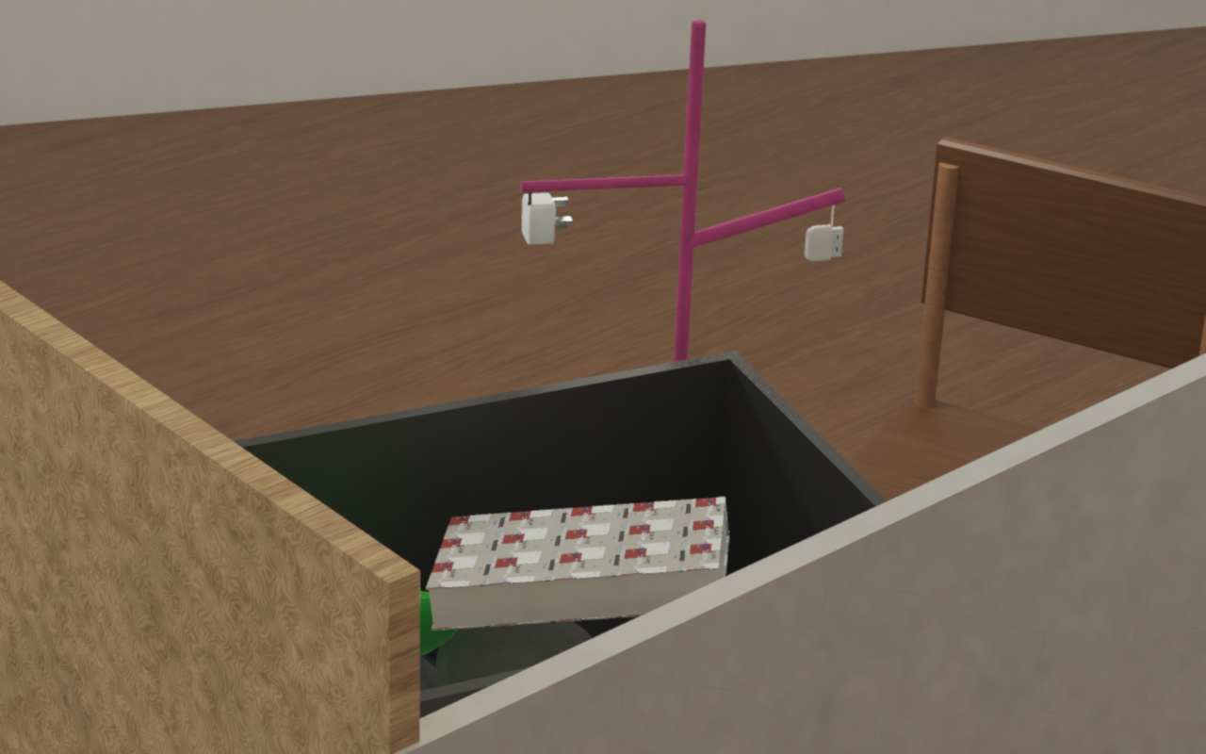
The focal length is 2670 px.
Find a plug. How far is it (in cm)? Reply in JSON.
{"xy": [823, 242], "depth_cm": 245.6}
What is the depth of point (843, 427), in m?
4.566
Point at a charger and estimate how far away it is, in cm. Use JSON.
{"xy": [542, 218], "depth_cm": 237.1}
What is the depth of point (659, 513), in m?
2.175
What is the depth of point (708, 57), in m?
5.982
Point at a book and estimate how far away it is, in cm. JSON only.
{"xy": [576, 563], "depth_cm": 208.9}
